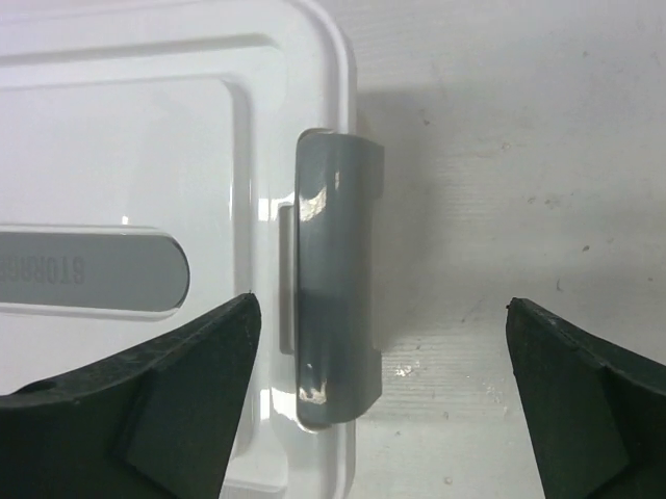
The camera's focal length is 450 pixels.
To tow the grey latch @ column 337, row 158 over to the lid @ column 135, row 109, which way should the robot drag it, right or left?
left
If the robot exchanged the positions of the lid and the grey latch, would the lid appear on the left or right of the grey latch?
right
